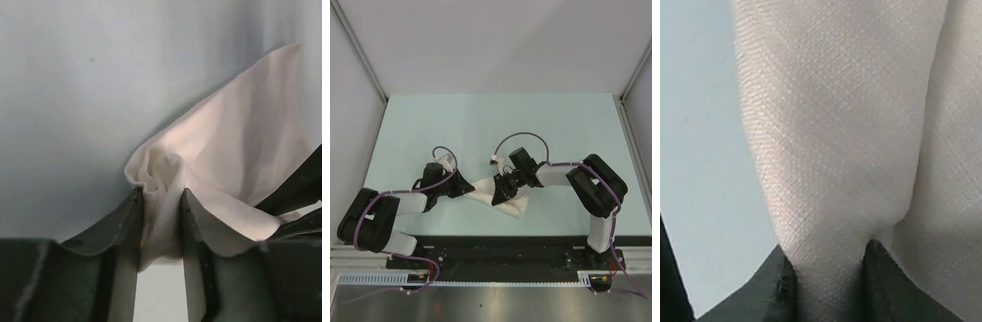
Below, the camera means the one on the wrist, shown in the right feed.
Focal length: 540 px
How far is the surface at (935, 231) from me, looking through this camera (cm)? Close to 13.6 centimetres.
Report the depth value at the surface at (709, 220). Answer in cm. 21.7 centimetres or so.
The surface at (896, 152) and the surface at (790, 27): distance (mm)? Roughly 39 millimetres.
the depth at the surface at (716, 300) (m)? 0.220 metres from the camera.
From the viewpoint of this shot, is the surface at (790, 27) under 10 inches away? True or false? true
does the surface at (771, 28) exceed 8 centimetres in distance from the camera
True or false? true
